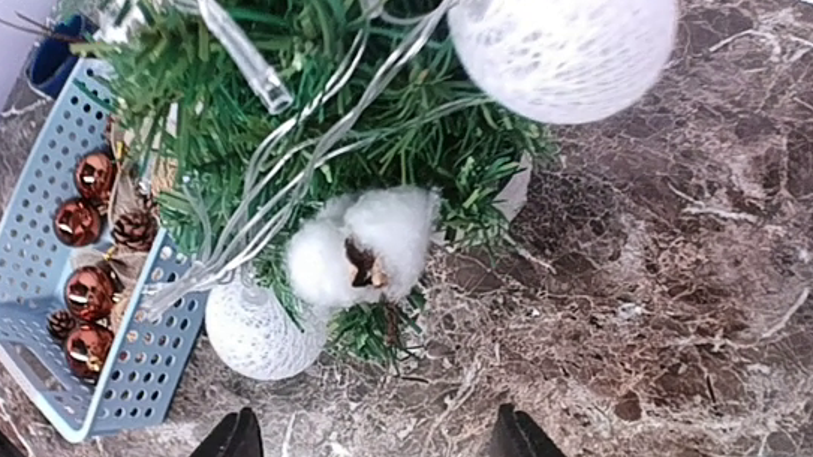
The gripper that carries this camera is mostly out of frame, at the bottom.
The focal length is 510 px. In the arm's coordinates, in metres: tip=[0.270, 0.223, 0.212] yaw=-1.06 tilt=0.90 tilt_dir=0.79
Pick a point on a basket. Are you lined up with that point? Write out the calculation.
Basket: pixel (26, 270)
Spot straight below the gripper: (496, 401)
Gap right in the picture ≈ -0.403 m
Gap up in the picture ≈ 0.092 m
Picture right, in the arm's axes = (cos(yaw), sin(yaw)) = (cos(-1.06), sin(-1.06)) = (0.489, -0.872)
Picture up, in the arm's axes = (-sin(yaw), cos(yaw)) = (0.872, 0.489)
Move = gap right × picture right + gap up × picture up = -0.403 × (0.489, -0.872) + 0.092 × (0.872, 0.489) = (-0.117, 0.396) m
Target = tip + move = (0.270, 0.223) + (-0.117, 0.396) = (0.153, 0.619) m
Length of the move = √((-0.117)² + 0.396²) = 0.413 m
Lined up (within 0.02 m)? 0.413 ≥ 0.02, so no
